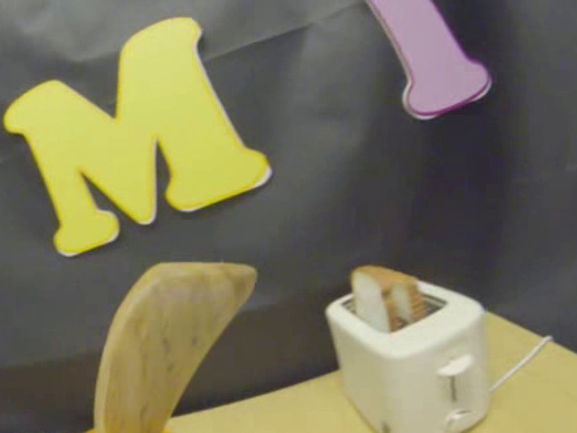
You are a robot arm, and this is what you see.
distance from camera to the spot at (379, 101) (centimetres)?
56.2 centimetres.

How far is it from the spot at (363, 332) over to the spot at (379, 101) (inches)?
12.9 inches.

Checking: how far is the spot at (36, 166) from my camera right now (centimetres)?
59.4 centimetres.

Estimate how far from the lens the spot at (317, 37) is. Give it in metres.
0.557 metres.

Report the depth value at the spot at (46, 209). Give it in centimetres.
59.5 centimetres.

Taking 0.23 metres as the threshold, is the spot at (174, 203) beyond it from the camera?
Yes.

